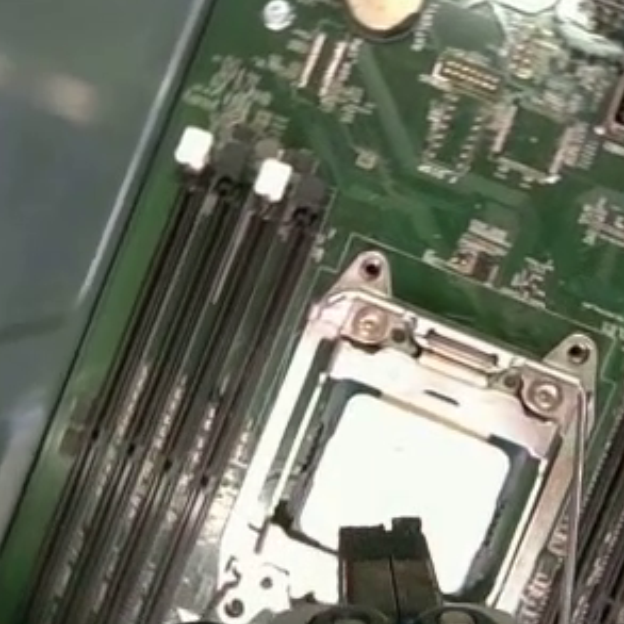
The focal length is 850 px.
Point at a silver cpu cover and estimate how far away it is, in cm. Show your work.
Position in the image: (405, 414)
Opposite edges: (265, 424), (571, 541)
Size in the image = sqrt((571 - 265)^2 + (541 - 424)^2) = 328 px
Actual size ≈ 8.2 cm
Distance from the camera = focal length * actual size / size in the image = 850 * 8.2 / 328 = 21.2 cm
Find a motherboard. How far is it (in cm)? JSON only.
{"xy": [503, 254], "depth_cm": 21.3}
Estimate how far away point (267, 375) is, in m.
0.215
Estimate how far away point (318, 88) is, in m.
0.216
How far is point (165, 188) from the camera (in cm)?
21.8
